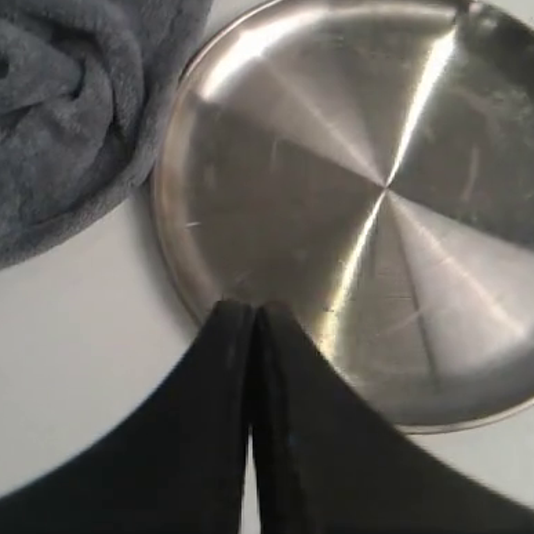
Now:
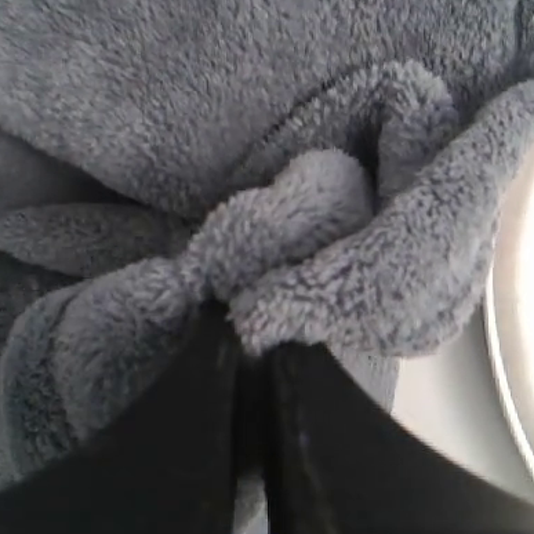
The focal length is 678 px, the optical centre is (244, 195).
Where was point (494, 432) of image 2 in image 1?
[141, 223]
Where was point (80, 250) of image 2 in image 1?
out of view
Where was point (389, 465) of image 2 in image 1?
on the gripper
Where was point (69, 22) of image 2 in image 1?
out of view
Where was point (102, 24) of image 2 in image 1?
out of view
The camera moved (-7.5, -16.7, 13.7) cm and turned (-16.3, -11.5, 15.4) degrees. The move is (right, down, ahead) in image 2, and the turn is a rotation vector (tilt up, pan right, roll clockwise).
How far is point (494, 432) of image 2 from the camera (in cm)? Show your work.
Same point in image 1: (141, 223)
Lens distortion: small
With the camera's turn undone = (141, 223) rotated by (16.3, 11.5, -15.4) degrees = (261, 38)
Disparity in y = 38 - 432 = -394 px
Pixels from centre = 38 - 195 = -157 px
Depth = (focal length · move down - pixels from centre · move ahead) / disparity = (678 · (-16.7) - (-157) · 13.7) / (-394) = (-11322.6 - (-2150.9)) / (-394) = -9171.7 / (-394) = 23.3 cm
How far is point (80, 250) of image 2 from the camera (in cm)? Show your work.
Same point in image 1: out of view, so can't triangulate
Depth by eye ≈ 20.3 cm
